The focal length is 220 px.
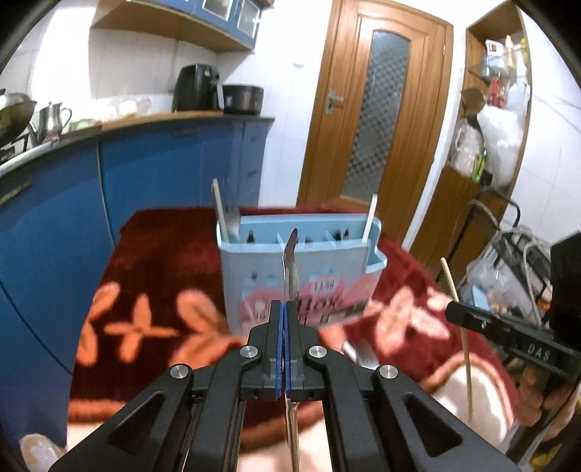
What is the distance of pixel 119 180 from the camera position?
485 millimetres

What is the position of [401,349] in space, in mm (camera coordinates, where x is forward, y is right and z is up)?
(237, 147, -129)

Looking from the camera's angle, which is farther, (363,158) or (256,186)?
(256,186)

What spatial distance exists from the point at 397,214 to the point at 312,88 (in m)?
1.058

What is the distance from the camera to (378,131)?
4.058ft

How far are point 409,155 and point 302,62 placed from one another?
949mm

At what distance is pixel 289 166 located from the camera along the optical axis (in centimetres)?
152.9

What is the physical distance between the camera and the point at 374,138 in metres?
1.268

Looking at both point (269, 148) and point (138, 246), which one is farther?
point (269, 148)

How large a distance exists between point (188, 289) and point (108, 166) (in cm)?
46.0

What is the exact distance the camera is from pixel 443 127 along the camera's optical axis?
105.0 centimetres

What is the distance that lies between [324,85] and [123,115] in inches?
46.91

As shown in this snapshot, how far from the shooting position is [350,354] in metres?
0.224

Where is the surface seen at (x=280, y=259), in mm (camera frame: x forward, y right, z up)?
(192, -4, -9)

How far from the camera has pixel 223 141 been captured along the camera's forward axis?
0.946 m

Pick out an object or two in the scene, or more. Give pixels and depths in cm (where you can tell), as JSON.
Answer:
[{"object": "fork", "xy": [231, 214], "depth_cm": 21.5}, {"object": "metal table knife", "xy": [291, 261], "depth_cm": 12.4}, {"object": "wooden door", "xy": [378, 109], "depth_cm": 115.8}, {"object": "light-blue plastic utensil caddy", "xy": [301, 276]}]

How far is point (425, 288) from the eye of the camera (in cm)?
35.9

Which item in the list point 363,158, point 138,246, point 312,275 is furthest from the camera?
point 363,158
